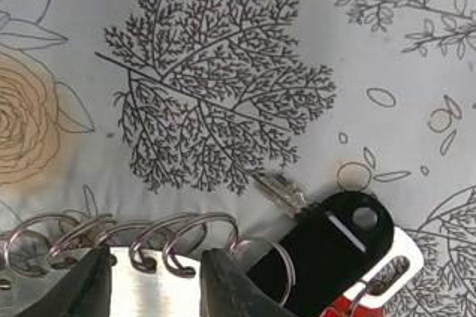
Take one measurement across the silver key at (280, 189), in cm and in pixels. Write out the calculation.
Real span ≈ 1.6 cm
Edges: (261, 173), (304, 210)
Span in the image = √((304 − 261)² + (210 − 173)²) = 57 px
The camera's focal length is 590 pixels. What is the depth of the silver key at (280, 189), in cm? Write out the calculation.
Depth = focal length × real span ÷ span in the image = 590 × 1.6 ÷ 57 = 16.6 cm
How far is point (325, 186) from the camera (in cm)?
15.9
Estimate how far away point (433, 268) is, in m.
0.166
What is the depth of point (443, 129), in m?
0.150
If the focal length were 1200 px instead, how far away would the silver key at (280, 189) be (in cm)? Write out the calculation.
Depth = focal length × real span ÷ span in the image = 1200 × 1.6 ÷ 57 = 33.7 cm
